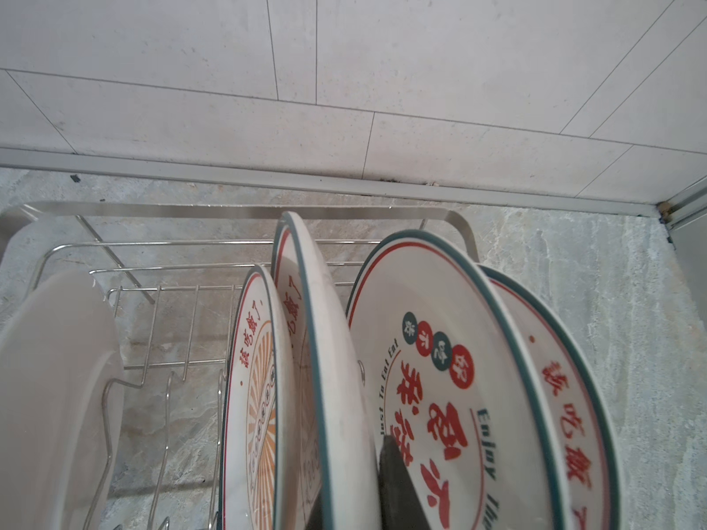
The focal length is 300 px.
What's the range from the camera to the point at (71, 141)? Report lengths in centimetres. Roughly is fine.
35
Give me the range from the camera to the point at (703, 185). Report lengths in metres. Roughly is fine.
0.40
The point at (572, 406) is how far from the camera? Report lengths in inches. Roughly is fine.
5
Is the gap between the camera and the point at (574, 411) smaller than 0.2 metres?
yes
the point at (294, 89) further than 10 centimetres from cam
yes
